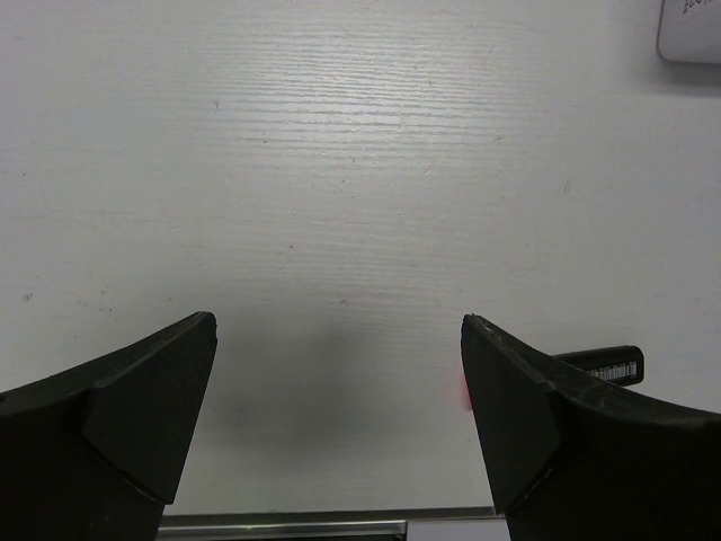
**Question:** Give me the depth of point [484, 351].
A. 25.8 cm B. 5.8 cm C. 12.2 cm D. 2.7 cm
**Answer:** C. 12.2 cm

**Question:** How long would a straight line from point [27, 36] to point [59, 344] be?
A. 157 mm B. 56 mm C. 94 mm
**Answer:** A. 157 mm

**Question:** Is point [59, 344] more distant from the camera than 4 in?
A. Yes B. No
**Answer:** A. Yes

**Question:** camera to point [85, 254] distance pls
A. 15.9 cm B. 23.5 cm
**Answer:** B. 23.5 cm

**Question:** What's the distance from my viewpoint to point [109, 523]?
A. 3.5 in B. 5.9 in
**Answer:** A. 3.5 in

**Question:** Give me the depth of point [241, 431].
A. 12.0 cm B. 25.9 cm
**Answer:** B. 25.9 cm

